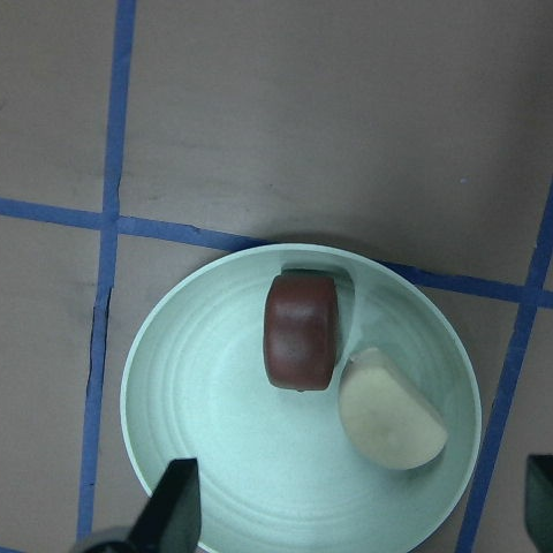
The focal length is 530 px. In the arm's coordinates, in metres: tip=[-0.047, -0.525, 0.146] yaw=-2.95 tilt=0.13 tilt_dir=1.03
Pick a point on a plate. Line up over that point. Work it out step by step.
Plate: pixel (285, 480)
Spot straight below the gripper: (362, 326)
Error right in the picture ≈ -0.047 m
Error up in the picture ≈ -0.099 m
Picture right, in the arm's axes = (cos(yaw), sin(yaw)) = (cos(-2.95), sin(-2.95)) = (-0.982, -0.190)
Picture up, in the arm's axes = (-sin(yaw), cos(yaw)) = (0.190, -0.982)
Move = error right × picture right + error up × picture up = -0.047 × (-0.982, -0.190) + (-0.099) × (0.190, -0.982) = (0.027, 0.106) m
New position = tip + move = (-0.047, -0.525) + (0.027, 0.106) = (-0.020, -0.419) m
Length of the move = √(0.027² + 0.106²) = 0.109 m
Lined up already (within 0.02 m)? 0.109 ≥ 0.02, so no
